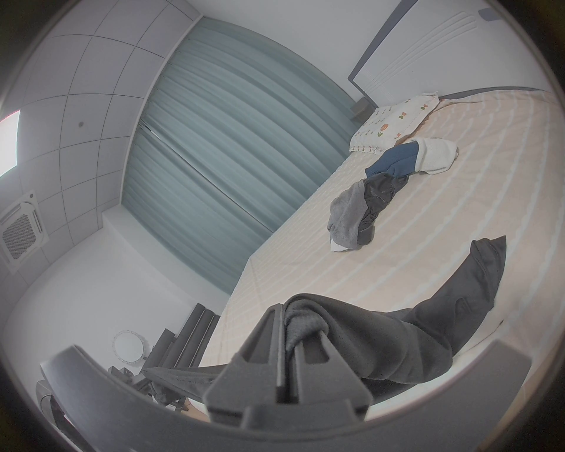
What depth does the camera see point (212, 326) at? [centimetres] 208.2
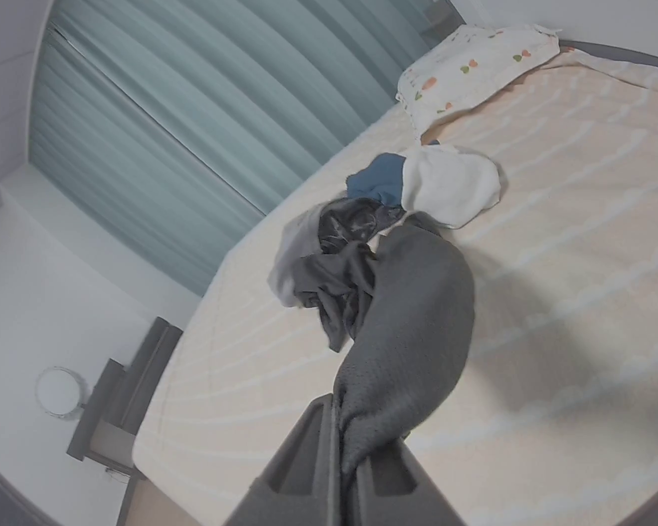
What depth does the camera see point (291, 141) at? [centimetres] 154.1
